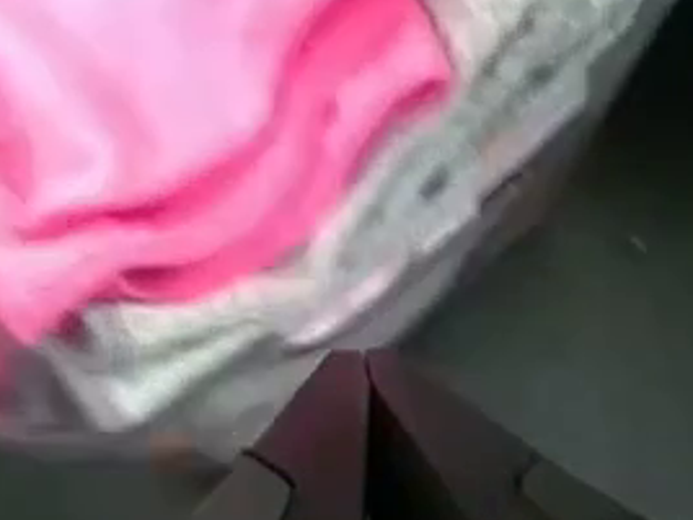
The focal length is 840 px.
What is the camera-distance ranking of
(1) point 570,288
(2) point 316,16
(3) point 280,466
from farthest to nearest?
(1) point 570,288 > (2) point 316,16 > (3) point 280,466

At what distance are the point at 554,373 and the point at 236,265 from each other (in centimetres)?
9.4

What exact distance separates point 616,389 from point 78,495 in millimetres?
150

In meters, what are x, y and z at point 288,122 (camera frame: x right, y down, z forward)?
(-0.014, -0.033, 0.199)

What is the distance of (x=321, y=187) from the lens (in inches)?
8.01

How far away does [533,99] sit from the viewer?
0.211 m

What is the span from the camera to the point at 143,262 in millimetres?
195

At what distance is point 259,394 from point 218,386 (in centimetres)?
1.2

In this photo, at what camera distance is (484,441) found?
78 millimetres

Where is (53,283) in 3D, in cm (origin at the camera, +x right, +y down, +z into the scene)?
(-6.9, 0.5, 19.1)

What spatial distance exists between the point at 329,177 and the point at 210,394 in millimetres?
60

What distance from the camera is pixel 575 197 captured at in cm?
25.5

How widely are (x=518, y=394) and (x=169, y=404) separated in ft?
0.313

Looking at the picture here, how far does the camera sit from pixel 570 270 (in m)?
0.246

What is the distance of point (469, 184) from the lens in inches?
8.59

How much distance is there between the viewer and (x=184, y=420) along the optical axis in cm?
20.5

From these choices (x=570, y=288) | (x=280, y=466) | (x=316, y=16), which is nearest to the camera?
(x=280, y=466)

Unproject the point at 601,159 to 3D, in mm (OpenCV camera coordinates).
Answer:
(76, -31, 260)

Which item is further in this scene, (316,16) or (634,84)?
(634,84)

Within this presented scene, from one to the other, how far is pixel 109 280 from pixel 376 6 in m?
0.089

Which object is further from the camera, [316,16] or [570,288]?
[570,288]

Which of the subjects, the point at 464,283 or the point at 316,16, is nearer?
the point at 316,16

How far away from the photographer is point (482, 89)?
200 millimetres
